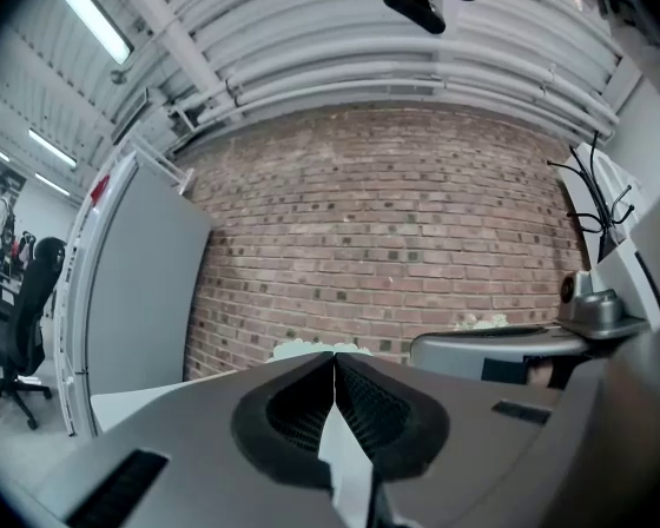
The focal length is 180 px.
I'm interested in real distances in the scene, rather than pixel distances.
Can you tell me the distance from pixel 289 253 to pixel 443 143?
106.6cm

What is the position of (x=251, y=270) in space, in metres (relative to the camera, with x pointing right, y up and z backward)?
(-0.381, -0.031, -0.822)

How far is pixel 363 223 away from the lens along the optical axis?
0.762 meters

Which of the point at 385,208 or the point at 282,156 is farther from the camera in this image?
the point at 282,156

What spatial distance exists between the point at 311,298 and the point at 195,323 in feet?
2.313

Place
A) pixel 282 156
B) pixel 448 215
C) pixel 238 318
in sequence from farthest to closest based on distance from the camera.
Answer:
pixel 282 156 > pixel 238 318 > pixel 448 215

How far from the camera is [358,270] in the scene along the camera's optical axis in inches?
27.82

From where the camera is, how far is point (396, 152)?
84.3 cm

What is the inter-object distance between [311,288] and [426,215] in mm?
589

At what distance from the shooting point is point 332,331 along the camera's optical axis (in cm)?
65.7

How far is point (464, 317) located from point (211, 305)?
116.2 cm

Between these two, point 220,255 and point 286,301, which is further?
point 220,255

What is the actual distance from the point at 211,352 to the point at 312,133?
1.438m

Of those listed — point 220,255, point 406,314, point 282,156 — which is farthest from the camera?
point 282,156

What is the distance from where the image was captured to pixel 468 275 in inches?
23.61

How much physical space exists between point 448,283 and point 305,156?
3.332ft

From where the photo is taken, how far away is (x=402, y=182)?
78.2 centimetres

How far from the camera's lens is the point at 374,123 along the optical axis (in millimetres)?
957

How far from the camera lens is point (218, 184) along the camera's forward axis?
111.0 cm

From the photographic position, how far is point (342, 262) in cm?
73.2

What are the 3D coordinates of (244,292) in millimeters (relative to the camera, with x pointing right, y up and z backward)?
(-409, -138, -797)

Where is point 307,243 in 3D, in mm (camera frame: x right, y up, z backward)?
(-104, 94, -795)

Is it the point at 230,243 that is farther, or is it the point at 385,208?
the point at 230,243
